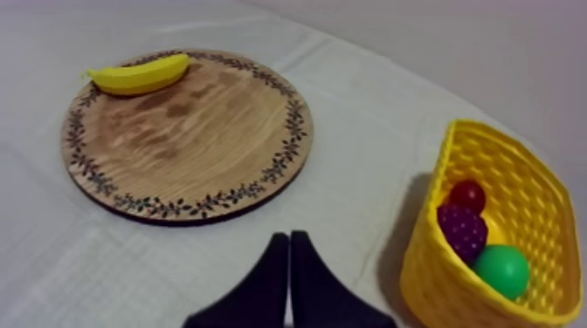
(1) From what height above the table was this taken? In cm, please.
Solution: 27.2 cm
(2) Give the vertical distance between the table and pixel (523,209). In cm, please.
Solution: 4.3 cm
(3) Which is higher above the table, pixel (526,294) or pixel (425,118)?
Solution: pixel (526,294)
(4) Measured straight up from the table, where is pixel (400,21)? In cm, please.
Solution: 8.3 cm
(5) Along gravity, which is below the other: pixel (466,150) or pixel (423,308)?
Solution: pixel (423,308)
